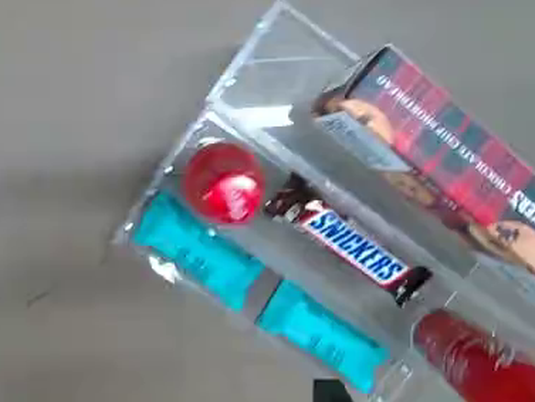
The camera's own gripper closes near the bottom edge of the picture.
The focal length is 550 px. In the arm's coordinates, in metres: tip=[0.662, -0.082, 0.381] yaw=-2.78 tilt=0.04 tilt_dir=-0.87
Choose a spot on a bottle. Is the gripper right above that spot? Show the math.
Bottle: pixel (515, 395)
Spot straight below the gripper: (184, 223)
Gap right in the image ≈ 0.206 m
Gap up in the image ≈ -0.085 m
Image right, in the arm's axes = (cos(yaw), sin(yaw)) = (cos(-2.78), sin(-2.78)) = (-0.935, -0.354)
Image up, in the arm's axes = (-sin(yaw), cos(yaw)) = (0.354, -0.935)
Move = gap right × image right + gap up × image up = 0.206 × (-0.935, -0.354) + (-0.085) × (0.354, -0.935) = (-0.223, 0.007) m
Target = tip + move = (0.662, -0.082) + (-0.223, 0.007) = (0.439, -0.075) m
Length of the move = √((-0.223)² + 0.007²) = 0.223 m
Lined up (within 0.02 m)? 0.223 ≥ 0.02, so no
